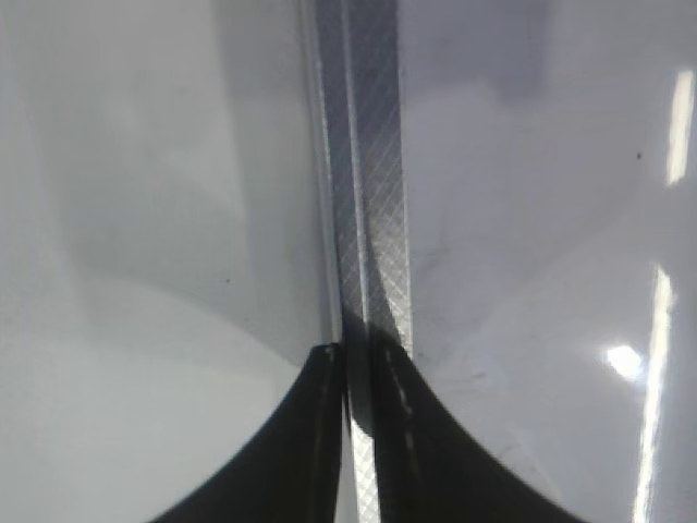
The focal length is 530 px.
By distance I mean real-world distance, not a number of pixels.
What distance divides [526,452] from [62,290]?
0.381 ft

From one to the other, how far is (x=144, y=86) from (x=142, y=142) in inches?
0.40

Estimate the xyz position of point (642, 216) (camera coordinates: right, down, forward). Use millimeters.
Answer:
(67, -6, 123)

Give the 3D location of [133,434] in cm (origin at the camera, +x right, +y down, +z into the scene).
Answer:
(-4.8, 4.2, 11.9)

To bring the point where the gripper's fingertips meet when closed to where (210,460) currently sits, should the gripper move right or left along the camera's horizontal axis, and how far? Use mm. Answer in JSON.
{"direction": "left", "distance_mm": 34}

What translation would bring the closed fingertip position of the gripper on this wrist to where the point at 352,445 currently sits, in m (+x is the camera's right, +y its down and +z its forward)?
(-0.001, 0.015, 0.003)

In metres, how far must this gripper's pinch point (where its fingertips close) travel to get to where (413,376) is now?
0.023

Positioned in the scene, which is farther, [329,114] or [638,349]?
[638,349]

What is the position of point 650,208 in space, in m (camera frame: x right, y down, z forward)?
(0.069, -0.008, 0.123)

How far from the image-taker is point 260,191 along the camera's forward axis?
4.27 inches

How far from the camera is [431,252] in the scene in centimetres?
11.5

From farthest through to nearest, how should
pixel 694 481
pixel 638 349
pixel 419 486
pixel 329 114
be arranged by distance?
pixel 694 481
pixel 638 349
pixel 329 114
pixel 419 486

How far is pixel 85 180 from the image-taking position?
0.330ft

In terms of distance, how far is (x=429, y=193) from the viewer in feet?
0.363

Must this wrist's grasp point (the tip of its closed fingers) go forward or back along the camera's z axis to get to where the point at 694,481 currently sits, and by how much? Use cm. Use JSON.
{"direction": "forward", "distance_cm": 4.0}

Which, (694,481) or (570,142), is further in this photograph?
(694,481)

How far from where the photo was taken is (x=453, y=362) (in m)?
0.125

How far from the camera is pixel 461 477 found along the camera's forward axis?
2.76 inches

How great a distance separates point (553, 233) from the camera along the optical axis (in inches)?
4.70

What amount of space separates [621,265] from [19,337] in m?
0.131

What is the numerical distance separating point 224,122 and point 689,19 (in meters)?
0.099

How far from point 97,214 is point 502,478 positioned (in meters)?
0.084

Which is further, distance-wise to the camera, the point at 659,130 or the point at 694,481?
the point at 694,481

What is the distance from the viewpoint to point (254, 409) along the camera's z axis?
124mm

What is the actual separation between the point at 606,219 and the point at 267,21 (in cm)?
8.4

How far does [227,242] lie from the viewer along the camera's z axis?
0.362 feet

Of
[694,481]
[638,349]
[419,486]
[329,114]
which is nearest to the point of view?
[419,486]
